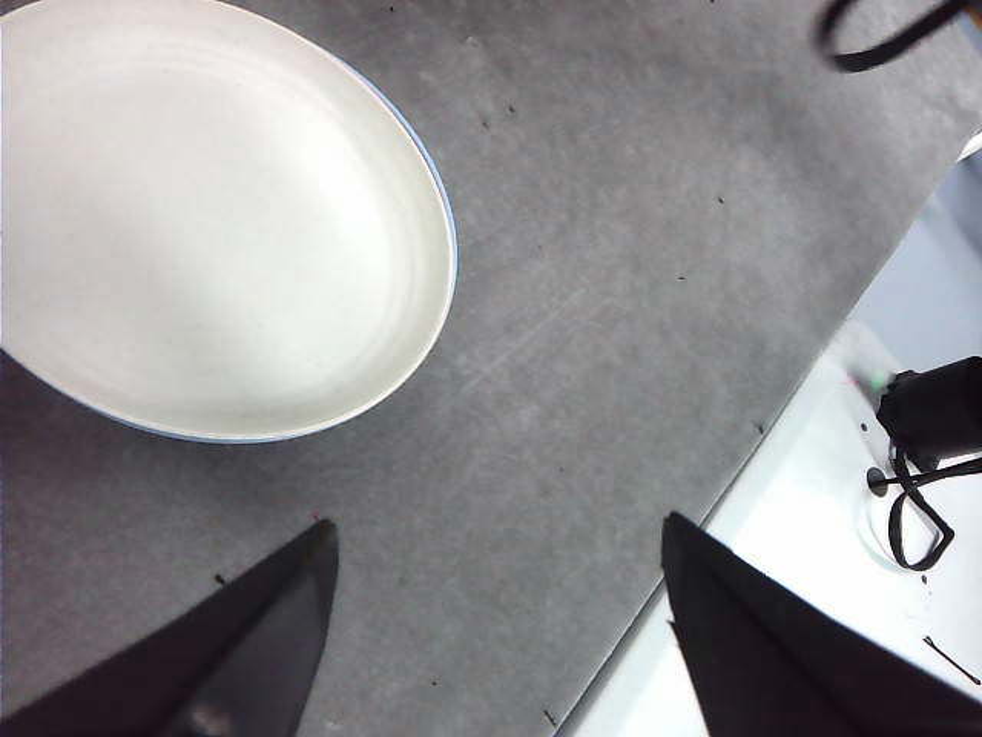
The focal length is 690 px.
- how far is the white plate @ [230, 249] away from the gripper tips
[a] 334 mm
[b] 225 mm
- [b]
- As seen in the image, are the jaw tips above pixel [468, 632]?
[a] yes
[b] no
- [a]
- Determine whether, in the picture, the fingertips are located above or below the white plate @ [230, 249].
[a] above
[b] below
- [b]
